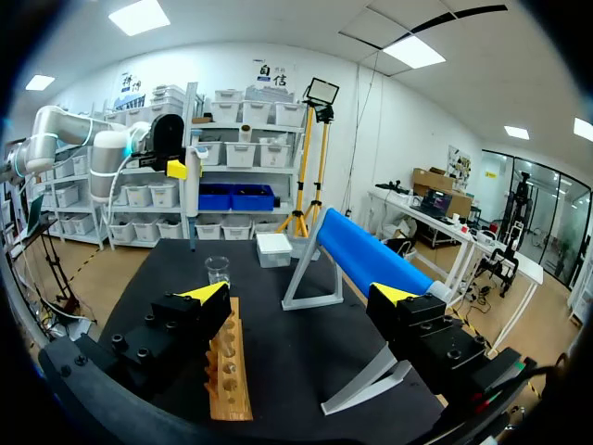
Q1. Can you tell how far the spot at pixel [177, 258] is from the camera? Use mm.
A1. 587 millimetres

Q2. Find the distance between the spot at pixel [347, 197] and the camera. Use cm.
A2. 271.8 centimetres

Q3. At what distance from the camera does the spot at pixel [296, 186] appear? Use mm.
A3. 2424 millimetres

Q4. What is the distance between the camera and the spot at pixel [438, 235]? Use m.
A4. 2.652 metres

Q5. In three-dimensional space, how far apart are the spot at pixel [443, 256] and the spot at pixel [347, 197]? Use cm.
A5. 179.7 centimetres

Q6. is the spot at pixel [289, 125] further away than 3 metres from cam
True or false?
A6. false

